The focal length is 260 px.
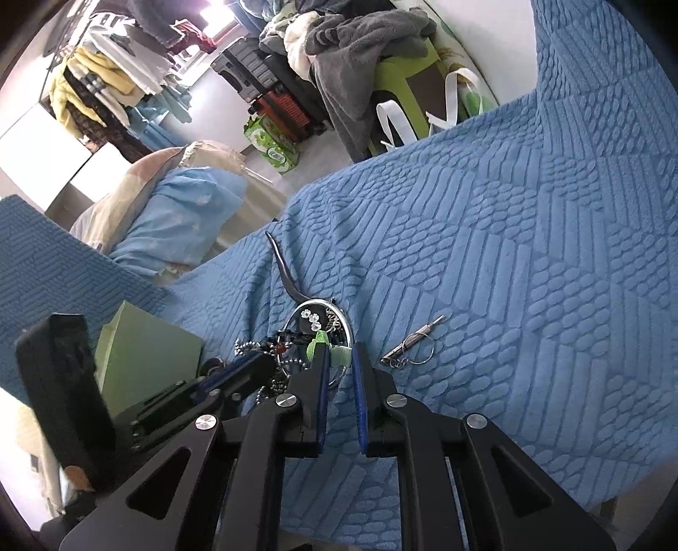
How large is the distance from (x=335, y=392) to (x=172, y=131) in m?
2.681

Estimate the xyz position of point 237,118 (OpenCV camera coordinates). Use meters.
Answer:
(-0.837, -1.388, 1.757)

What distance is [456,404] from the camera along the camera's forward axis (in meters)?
0.124

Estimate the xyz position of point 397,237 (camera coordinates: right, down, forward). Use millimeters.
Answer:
(48, -36, 202)

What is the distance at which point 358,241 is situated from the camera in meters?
0.221

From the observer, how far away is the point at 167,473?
0.043 m

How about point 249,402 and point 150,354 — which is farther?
point 150,354

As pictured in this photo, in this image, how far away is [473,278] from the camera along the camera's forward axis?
154 mm

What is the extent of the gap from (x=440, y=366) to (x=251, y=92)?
166.6 cm

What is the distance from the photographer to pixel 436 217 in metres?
0.193

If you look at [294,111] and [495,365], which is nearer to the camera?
[495,365]

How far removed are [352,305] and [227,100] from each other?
225.4 cm

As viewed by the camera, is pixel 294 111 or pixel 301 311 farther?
pixel 294 111

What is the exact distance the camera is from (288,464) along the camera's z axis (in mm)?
150

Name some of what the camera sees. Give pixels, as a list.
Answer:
- key ring (411,343)

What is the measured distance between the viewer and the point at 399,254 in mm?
194

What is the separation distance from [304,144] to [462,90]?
1.198 meters

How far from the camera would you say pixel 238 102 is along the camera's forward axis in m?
1.630
